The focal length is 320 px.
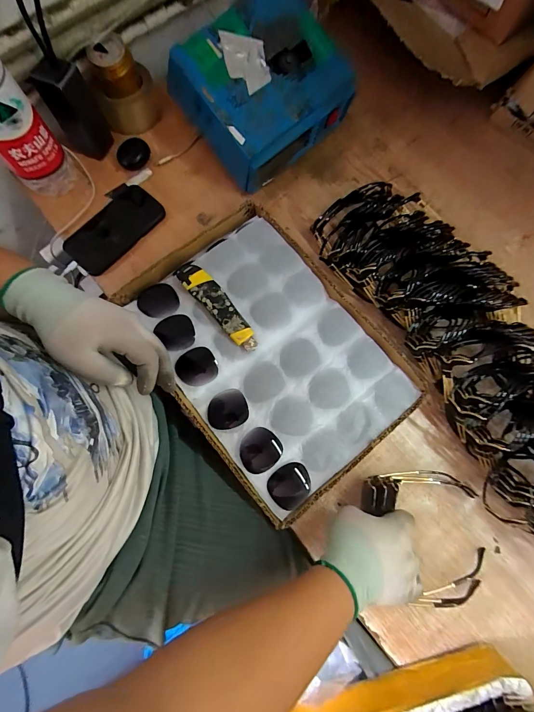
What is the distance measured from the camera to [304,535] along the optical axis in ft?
1.46

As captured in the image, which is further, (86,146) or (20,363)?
(86,146)

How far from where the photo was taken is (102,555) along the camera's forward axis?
30.9 centimetres

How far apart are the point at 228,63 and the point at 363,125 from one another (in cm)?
27.6

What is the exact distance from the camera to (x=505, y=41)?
54.6cm

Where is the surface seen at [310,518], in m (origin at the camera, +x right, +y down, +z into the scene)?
(0.061, 0.229, 0.455)

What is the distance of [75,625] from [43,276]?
1.214 feet

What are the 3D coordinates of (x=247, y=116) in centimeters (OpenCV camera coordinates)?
(-2.8, -35.6, 48.2)

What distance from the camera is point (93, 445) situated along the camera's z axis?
0.30m

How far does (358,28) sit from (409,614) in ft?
3.07

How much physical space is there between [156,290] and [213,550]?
374 mm

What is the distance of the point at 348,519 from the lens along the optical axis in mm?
386

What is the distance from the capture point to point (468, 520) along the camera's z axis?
1.498 ft

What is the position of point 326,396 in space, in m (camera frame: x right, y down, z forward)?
(0.085, 0.057, 0.460)

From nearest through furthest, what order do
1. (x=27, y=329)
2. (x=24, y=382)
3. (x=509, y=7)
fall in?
(x=24, y=382), (x=27, y=329), (x=509, y=7)

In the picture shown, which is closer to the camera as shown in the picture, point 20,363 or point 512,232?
point 20,363

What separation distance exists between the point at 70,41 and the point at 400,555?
817 millimetres

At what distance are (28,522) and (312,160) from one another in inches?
25.46

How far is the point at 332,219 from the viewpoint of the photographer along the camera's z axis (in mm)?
553

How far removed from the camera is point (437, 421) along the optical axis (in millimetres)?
492

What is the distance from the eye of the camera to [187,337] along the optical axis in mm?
513

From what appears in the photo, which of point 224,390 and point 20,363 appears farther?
point 224,390

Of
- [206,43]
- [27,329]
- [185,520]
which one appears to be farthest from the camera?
[206,43]
